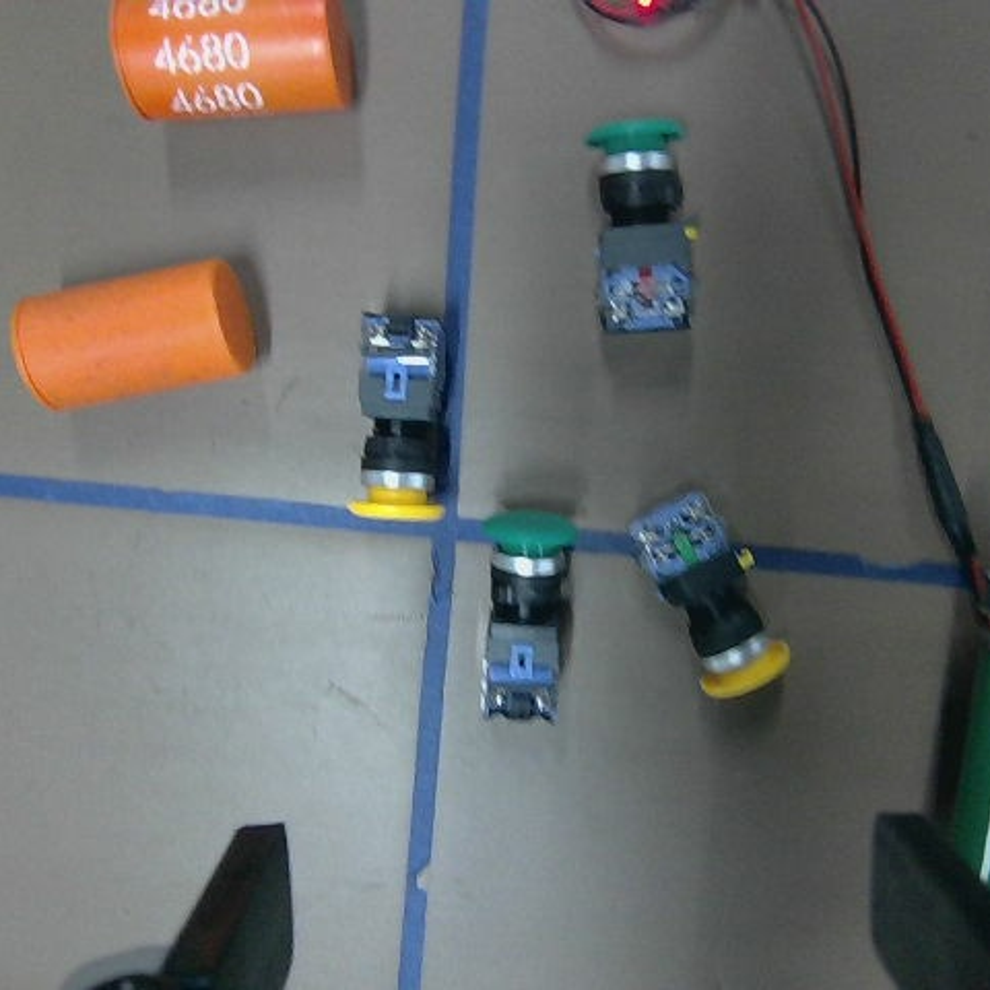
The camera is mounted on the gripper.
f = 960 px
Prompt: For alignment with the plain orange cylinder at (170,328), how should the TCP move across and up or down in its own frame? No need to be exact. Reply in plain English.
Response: Move 14cm to the left and 10cm up.

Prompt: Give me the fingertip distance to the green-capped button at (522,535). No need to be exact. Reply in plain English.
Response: 21cm from the fingertips.

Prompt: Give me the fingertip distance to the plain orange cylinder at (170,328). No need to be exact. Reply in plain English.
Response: 27cm from the fingertips.

